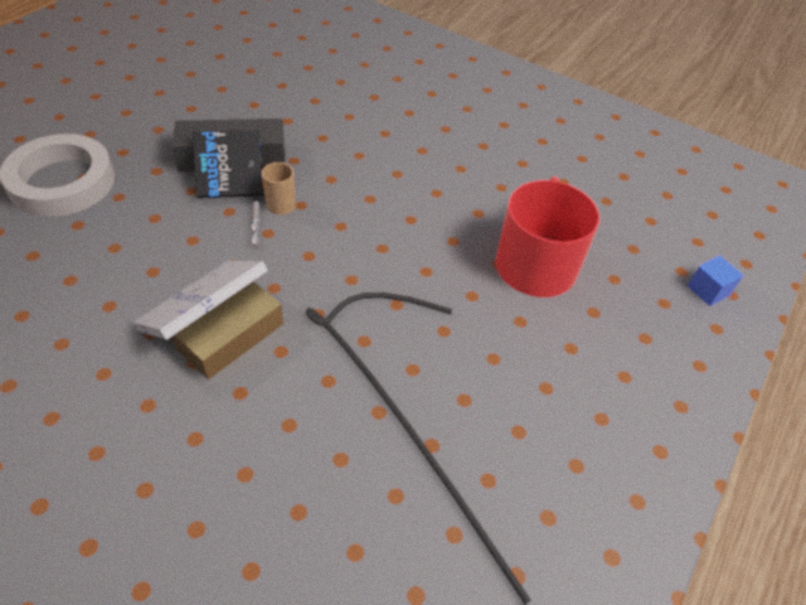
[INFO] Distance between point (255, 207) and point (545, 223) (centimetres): 31.8
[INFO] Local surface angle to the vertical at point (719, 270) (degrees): 90
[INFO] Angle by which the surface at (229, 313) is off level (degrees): 0
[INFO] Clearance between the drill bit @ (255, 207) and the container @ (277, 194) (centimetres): 0.7
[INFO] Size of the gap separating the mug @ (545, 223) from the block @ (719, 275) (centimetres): 11.7
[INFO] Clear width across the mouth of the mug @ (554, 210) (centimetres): 8.6
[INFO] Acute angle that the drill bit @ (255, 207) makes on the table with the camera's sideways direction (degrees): 82
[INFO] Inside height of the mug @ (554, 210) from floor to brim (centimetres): 7.4
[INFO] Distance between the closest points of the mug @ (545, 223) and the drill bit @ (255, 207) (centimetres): 25.1
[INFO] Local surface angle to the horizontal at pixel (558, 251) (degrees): 90
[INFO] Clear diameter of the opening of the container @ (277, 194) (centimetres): 3.1
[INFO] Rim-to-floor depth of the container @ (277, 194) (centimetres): 3.9
